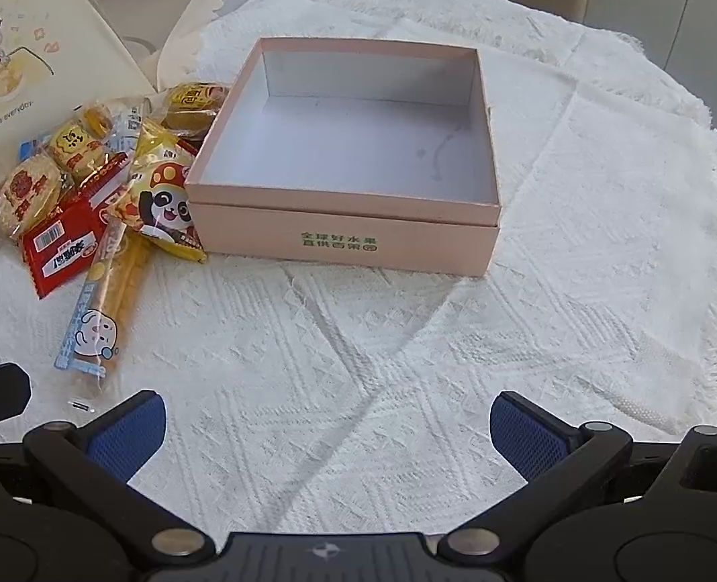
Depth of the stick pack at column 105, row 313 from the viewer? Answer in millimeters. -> 292 mm
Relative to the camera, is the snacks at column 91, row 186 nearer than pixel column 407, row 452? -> no
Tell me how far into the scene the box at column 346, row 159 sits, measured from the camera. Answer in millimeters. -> 399 mm
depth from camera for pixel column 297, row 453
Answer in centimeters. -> 27.1 cm
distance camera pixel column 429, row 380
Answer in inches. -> 11.6 in
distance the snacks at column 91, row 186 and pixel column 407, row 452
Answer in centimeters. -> 32.0 cm
